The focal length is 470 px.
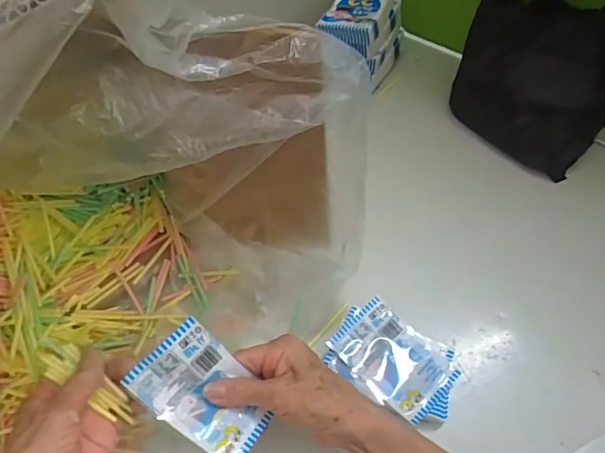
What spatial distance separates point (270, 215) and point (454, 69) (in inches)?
13.91

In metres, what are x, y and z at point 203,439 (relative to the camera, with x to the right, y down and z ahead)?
(-0.071, 0.154, 0.341)

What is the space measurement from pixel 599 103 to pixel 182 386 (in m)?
0.502

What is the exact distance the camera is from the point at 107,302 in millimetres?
473

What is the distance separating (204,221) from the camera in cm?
45.3

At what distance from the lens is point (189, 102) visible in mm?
303

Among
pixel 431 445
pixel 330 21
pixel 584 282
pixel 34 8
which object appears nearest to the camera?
pixel 34 8

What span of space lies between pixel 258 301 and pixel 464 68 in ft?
1.282

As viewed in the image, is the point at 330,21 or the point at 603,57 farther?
the point at 330,21

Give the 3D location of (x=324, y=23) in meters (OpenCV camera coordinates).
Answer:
(0.028, -0.249, 0.586)

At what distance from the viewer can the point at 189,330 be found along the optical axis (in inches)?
13.93

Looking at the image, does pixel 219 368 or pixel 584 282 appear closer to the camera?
pixel 219 368

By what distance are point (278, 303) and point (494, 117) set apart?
1.138 feet

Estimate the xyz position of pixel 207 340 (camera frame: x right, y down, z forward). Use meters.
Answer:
(-0.071, 0.086, 0.357)

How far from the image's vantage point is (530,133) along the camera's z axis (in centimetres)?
52.7

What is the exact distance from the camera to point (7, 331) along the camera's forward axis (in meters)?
0.439

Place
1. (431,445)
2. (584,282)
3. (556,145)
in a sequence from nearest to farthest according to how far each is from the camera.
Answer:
(431,445)
(556,145)
(584,282)

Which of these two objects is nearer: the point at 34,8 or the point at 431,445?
the point at 34,8

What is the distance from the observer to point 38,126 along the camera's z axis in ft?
0.891

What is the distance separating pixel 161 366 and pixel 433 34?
0.561 meters

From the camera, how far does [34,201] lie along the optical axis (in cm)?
48.6

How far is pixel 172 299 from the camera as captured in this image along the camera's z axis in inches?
18.93

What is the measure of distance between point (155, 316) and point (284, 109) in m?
0.264
